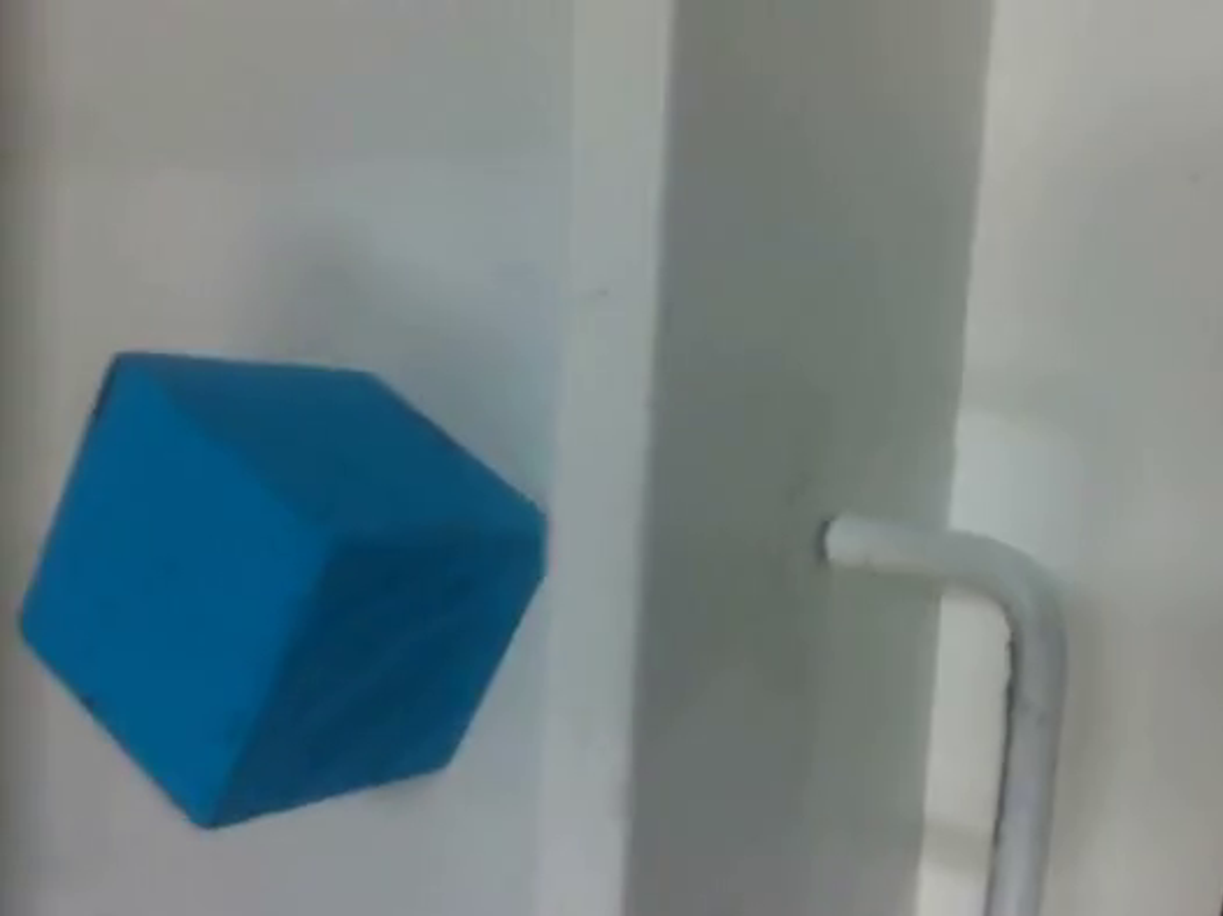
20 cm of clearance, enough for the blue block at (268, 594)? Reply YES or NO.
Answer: YES
